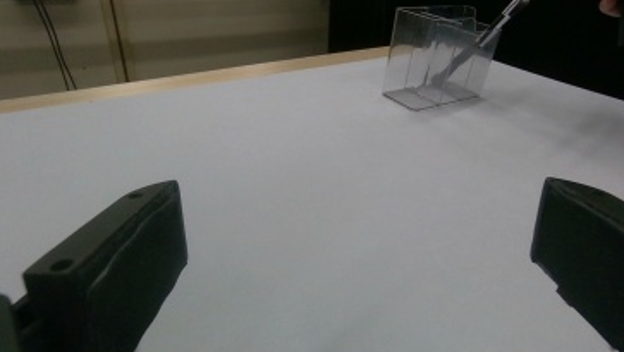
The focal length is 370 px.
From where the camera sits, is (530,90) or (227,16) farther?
(227,16)

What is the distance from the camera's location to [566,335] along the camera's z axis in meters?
0.192

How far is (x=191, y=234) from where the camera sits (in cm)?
23.2

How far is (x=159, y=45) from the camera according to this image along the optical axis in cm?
142.7

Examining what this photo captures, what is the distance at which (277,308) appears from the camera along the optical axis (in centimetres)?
19.3

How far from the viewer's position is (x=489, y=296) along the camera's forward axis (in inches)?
8.23

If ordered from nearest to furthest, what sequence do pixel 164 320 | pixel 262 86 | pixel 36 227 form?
pixel 164 320 < pixel 36 227 < pixel 262 86

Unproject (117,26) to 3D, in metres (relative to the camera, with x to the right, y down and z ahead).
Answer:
(-0.682, -0.526, 1.305)

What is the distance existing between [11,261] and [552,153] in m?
0.436

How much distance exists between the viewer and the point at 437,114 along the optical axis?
0.418m

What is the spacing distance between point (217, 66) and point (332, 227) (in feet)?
5.007

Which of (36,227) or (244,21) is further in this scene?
(244,21)

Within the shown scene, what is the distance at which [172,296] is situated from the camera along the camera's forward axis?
194 millimetres

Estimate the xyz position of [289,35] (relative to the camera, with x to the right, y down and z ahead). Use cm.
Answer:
(-10.6, -67.4, 176.7)

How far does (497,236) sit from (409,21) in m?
0.248

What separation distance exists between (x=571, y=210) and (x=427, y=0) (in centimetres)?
134.5

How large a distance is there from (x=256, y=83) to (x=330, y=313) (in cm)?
32.1

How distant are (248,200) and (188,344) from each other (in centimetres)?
11.0

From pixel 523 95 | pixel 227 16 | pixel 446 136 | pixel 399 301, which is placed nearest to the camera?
pixel 399 301

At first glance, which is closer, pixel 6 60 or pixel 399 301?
pixel 399 301

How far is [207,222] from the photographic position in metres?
0.241

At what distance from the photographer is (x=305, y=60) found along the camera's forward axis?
602 millimetres

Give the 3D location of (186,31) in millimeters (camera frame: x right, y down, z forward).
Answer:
(-495, -571, 1466)
